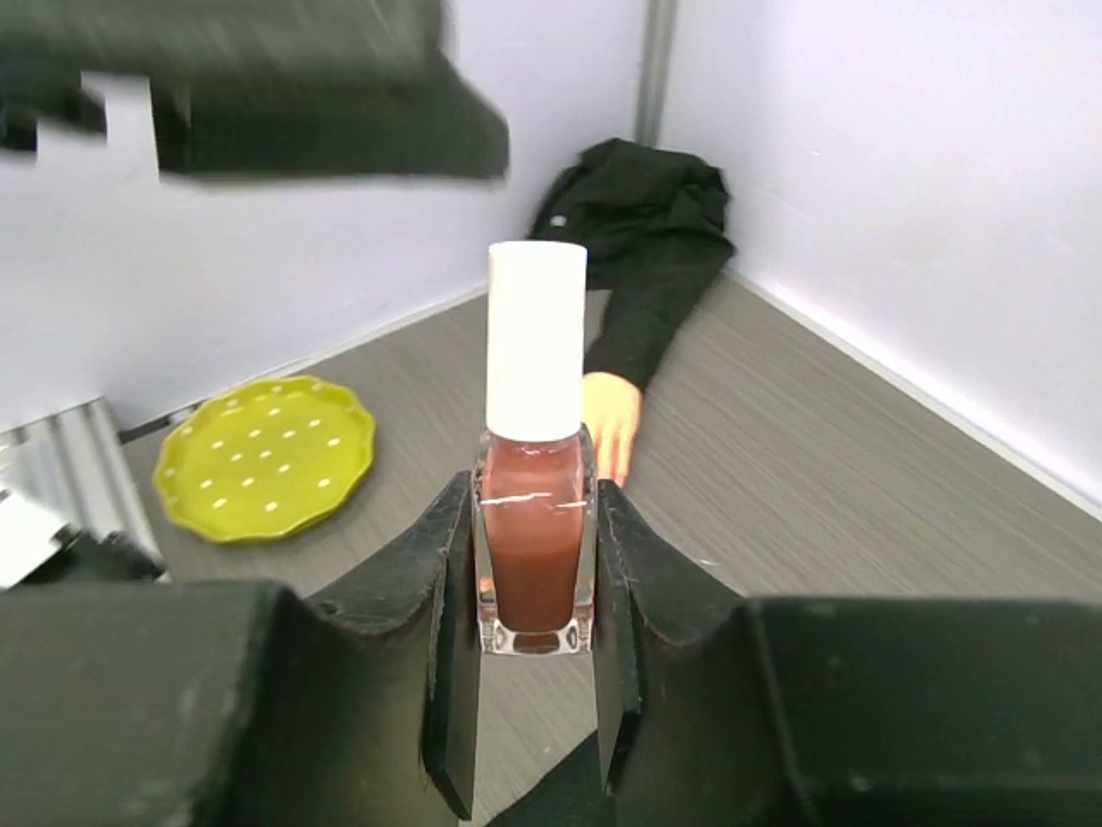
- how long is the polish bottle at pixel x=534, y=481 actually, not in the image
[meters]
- 0.068 meters.
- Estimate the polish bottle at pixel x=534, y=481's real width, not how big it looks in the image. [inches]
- 0.7 inches.
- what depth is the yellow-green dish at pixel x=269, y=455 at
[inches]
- 25.1 inches.
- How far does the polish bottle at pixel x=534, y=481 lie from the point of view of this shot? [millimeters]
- 106 millimeters.
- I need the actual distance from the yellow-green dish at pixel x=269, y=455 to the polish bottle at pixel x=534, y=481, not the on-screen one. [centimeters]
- 59.4 centimeters.
